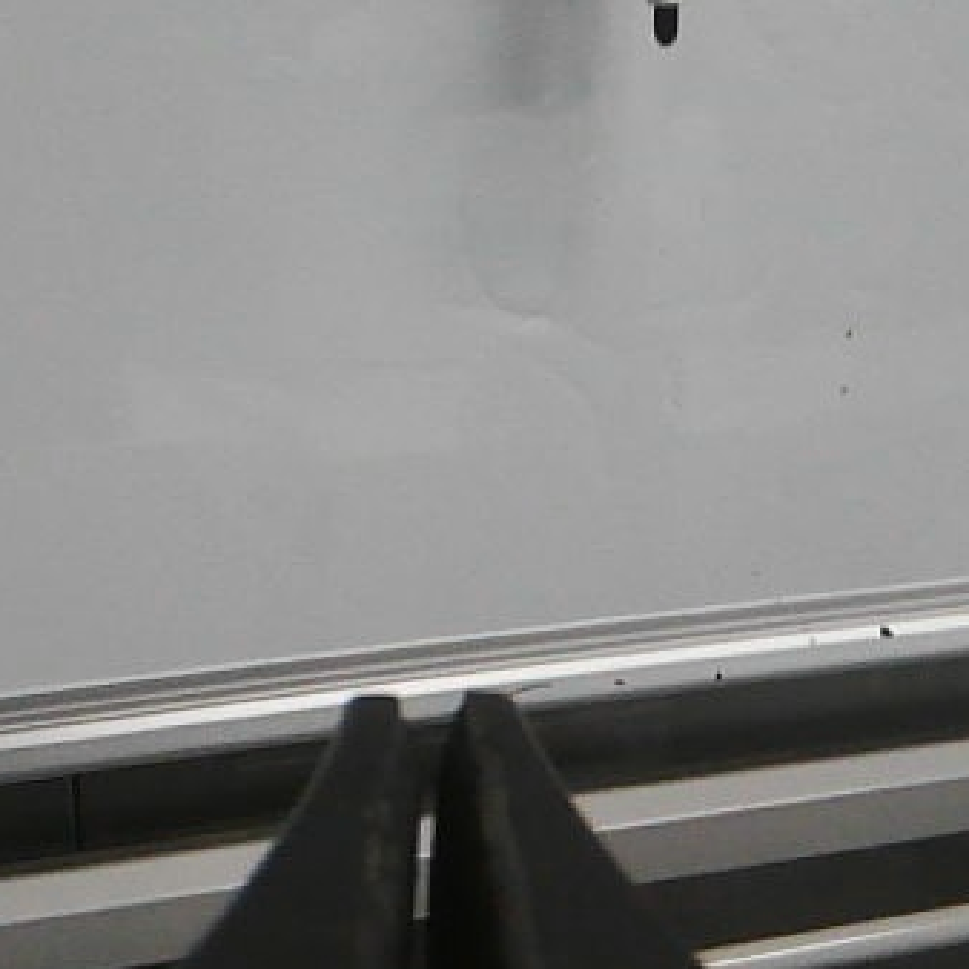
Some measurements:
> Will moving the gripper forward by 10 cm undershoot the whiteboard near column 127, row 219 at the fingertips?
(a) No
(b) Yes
b
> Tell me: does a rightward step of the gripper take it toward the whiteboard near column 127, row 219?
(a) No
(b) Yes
a
